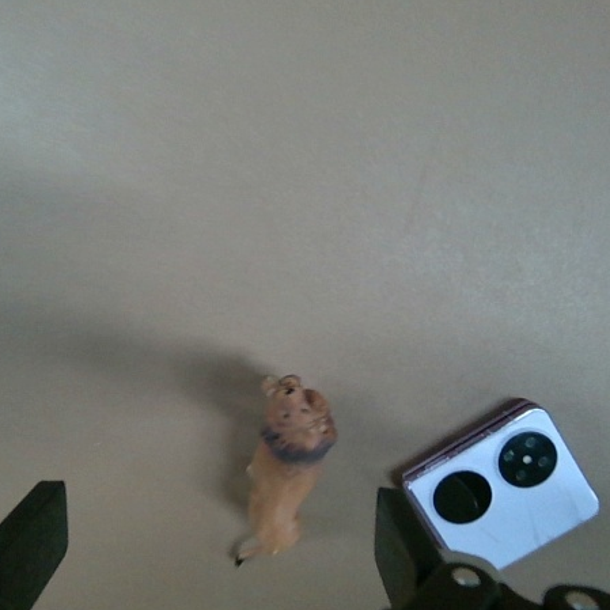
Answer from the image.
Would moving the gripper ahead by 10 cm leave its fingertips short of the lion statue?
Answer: no
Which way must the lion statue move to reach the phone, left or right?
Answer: right
